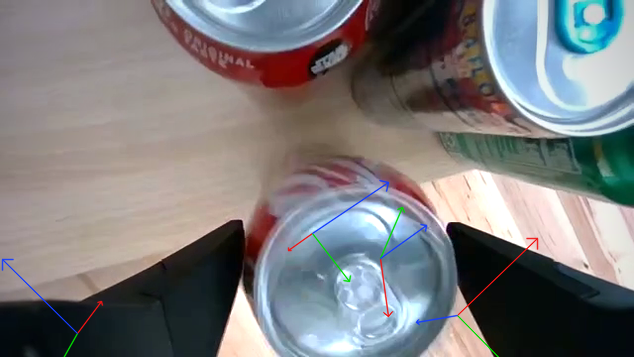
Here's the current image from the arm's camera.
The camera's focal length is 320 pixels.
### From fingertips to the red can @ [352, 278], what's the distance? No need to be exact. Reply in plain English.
Straight-line range from the fingertips to the red can @ [352, 278]: 1 in.

